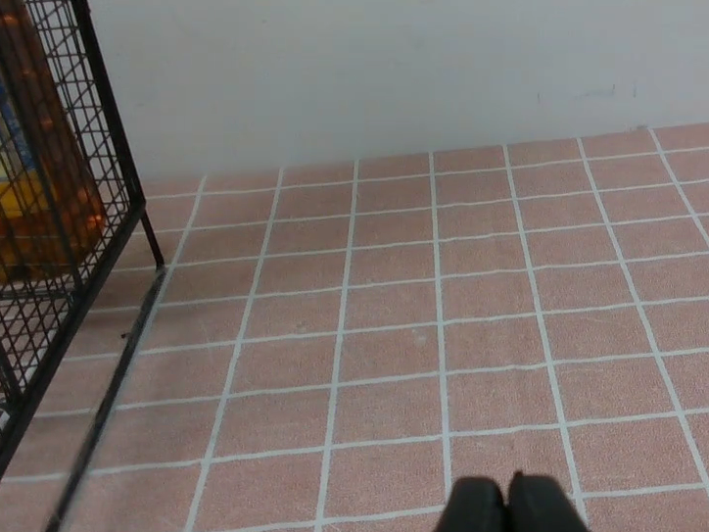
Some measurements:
estimated depth of the point at column 667, row 224 (cm) ... 47.9
the point at column 64, row 294 depth estimate (cm) ... 42.2
sensor-to-point at column 575, row 279 distance (cm) ... 45.0
measured depth of the point at column 383, row 28 (cm) ... 55.9
